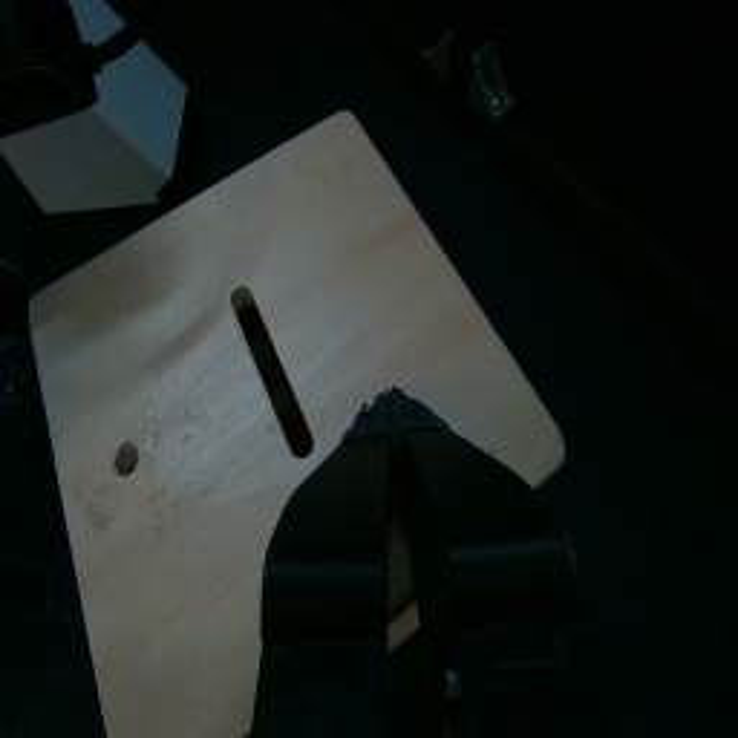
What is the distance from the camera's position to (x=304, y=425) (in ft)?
0.513

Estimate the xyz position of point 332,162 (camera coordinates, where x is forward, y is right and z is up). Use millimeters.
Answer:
(190, -16, 64)

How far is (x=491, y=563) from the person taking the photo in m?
0.073

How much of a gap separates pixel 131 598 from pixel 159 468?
3.0 cm

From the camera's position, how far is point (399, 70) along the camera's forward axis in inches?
14.07

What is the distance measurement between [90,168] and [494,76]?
28.3cm

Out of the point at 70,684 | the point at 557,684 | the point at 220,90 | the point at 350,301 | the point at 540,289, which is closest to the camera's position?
the point at 557,684

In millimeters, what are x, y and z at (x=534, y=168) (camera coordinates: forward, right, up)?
(301, 109, 99)

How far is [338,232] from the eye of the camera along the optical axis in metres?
0.177

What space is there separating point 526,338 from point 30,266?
1.109ft

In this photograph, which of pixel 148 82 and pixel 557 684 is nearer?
pixel 557 684

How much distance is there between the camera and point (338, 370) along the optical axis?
0.156 m

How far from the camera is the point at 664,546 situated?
220mm

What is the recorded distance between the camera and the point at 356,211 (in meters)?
0.180

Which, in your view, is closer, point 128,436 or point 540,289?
point 128,436

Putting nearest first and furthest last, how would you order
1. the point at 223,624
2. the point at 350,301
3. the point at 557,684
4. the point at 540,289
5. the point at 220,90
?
the point at 557,684 < the point at 223,624 < the point at 350,301 < the point at 540,289 < the point at 220,90

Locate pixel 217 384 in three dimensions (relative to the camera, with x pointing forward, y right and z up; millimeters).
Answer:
(156, -53, -5)

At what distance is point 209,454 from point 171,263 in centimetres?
6.5

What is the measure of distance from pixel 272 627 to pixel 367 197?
13.9cm

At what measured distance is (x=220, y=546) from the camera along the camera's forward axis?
13.6cm

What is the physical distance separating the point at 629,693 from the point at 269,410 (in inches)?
7.27

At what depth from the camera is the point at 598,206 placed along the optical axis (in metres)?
0.286
